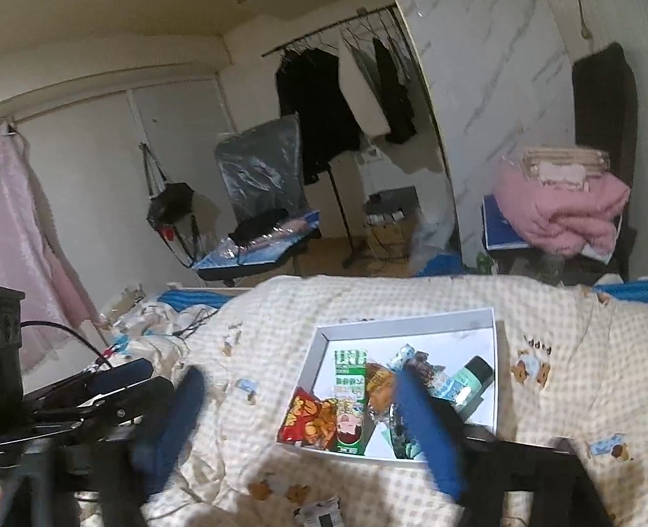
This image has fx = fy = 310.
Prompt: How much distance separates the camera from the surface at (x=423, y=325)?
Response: 0.390 m

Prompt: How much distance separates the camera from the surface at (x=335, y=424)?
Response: 0.336 m

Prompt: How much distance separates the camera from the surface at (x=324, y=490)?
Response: 0.288 m

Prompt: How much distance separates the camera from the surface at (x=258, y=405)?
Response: 0.427 m

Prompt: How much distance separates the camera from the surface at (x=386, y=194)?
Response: 1.721 m

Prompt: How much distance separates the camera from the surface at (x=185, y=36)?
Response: 1.497 m

